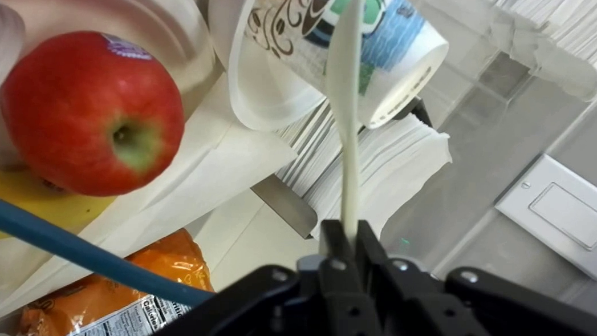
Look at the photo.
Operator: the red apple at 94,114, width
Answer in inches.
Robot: 2.8 in
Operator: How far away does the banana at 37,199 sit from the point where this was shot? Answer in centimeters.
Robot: 21.2 cm
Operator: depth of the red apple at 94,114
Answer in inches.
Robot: 6.5 in
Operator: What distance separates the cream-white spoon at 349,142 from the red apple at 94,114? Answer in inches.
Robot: 3.9 in
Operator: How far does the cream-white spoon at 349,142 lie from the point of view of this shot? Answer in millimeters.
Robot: 151 mm
